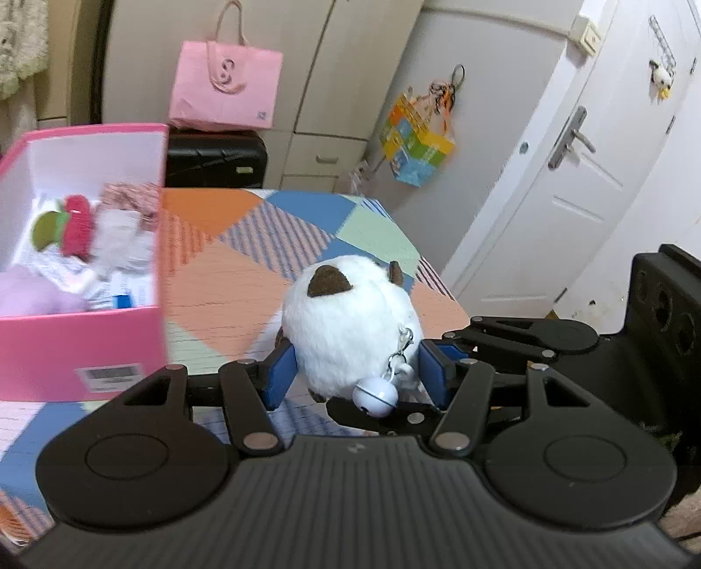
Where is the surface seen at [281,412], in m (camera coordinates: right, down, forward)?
(-0.059, 0.115, 0.241)

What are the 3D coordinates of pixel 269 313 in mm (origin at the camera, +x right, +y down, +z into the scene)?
(-84, 42, 315)

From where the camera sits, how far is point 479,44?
2.561 feet

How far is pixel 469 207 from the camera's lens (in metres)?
0.89

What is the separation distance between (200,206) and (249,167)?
54.5 cm

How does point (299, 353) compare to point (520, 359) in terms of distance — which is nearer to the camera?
point (299, 353)

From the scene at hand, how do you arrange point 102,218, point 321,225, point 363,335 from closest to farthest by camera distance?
point 363,335
point 102,218
point 321,225

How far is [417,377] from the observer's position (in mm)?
138

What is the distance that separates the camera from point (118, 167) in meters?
0.31

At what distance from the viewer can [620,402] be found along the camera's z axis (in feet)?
0.35

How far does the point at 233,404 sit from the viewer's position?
7.4 centimetres

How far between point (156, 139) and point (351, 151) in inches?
42.34

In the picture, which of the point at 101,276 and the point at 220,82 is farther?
the point at 220,82

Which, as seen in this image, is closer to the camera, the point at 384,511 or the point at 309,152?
the point at 384,511

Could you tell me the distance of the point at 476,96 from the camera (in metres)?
0.82

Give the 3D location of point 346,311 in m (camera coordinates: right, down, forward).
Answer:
(-0.003, 0.018, 0.139)

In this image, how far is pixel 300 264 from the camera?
0.38 metres

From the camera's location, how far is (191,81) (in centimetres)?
72.1

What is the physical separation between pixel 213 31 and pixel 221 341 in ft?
3.10

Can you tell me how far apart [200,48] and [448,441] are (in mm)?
1031

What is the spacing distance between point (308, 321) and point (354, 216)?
1.264 ft

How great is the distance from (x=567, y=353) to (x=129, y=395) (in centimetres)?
20.3

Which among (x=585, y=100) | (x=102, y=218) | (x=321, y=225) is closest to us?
(x=102, y=218)
